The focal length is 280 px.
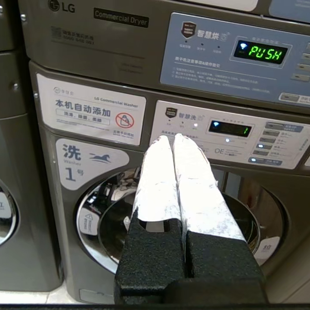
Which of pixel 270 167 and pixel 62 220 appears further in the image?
pixel 62 220

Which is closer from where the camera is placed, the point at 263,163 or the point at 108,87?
the point at 108,87

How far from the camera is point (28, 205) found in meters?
0.745

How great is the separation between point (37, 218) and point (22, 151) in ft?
0.844

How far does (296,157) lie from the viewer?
0.525 meters

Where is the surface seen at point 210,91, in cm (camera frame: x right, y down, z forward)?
(8.6, -9.9, 43.9)

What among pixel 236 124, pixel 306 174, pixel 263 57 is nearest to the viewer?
pixel 263 57

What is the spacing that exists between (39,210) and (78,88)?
1.471 feet

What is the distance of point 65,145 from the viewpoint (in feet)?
1.808

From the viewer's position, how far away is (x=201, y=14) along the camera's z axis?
1.199 ft

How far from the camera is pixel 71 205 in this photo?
68.2 cm

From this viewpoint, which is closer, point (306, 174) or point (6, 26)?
point (6, 26)

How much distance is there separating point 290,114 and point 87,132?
1.159 feet

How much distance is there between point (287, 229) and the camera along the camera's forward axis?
0.704 meters

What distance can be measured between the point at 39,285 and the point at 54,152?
738mm

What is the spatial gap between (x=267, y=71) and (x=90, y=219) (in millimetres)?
520

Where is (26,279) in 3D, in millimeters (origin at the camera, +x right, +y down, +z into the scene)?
(-468, 454, 1014)

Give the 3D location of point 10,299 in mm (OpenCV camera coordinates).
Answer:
(-562, 559, 1073)

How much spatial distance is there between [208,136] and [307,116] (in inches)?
6.42

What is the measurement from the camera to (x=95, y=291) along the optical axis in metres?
0.994

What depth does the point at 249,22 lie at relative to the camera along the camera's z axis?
1.210 ft

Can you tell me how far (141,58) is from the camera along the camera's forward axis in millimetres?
413

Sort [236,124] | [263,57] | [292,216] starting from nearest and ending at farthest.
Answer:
1. [263,57]
2. [236,124]
3. [292,216]
